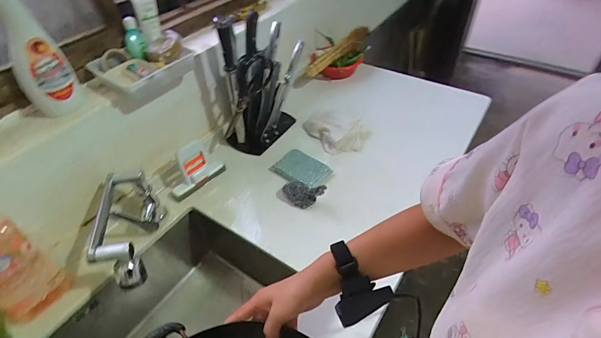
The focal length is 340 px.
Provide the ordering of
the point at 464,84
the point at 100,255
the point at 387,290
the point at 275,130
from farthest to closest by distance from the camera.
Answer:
the point at 464,84 > the point at 275,130 > the point at 100,255 > the point at 387,290

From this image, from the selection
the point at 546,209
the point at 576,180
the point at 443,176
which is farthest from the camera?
the point at 443,176

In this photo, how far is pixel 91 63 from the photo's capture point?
0.677 meters

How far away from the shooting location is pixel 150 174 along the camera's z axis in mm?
829

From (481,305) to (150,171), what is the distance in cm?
76.5

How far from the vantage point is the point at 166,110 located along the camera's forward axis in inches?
32.69

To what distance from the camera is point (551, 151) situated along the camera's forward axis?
21.1 cm

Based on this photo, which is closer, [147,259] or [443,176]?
[443,176]

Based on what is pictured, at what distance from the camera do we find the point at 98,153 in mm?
711

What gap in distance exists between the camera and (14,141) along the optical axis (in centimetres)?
60.6

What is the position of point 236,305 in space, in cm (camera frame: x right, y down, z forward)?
(-16.0, 34.1, 83.9)

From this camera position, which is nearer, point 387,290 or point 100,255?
point 387,290

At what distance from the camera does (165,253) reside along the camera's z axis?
0.827m

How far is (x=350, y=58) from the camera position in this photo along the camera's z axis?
1.190m

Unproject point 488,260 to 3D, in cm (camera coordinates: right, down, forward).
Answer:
(15.7, 7.7, 28.1)

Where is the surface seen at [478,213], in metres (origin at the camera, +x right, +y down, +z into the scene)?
(0.169, 0.042, 0.318)

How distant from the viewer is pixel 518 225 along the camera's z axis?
0.810 ft

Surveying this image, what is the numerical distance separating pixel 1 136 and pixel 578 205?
2.695 ft

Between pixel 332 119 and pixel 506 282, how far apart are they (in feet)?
2.507

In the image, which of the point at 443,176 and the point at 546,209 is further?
the point at 443,176

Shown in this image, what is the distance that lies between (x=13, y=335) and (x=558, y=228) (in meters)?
0.821

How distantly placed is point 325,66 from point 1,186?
902 millimetres

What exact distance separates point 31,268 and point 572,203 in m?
0.740
